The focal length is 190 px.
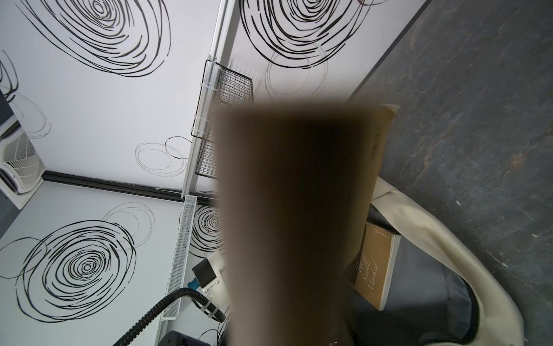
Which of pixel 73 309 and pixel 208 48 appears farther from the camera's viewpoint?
pixel 73 309

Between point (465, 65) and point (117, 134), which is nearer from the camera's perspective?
point (465, 65)

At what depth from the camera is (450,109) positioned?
13.96 inches

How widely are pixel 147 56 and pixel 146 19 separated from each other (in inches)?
3.30

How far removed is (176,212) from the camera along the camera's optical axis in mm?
939

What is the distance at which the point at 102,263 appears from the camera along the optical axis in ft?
2.36

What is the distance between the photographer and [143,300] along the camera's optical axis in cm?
71.3

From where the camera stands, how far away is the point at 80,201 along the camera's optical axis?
31.35 inches

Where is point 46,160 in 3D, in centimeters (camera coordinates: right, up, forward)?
(-86.6, 4.2, 74.3)

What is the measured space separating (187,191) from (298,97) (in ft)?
2.10

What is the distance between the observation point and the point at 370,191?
0.205ft

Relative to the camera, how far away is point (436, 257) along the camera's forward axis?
0.28 metres

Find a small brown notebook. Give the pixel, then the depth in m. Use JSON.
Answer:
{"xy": [375, 269], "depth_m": 0.399}

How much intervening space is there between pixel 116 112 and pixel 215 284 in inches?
25.03

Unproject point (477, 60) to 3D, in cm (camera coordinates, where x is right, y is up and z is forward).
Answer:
(35.9, 17.9, 33.4)

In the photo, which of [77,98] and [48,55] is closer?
[48,55]

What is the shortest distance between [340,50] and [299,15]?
0.482 ft

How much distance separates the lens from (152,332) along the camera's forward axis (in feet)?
0.20
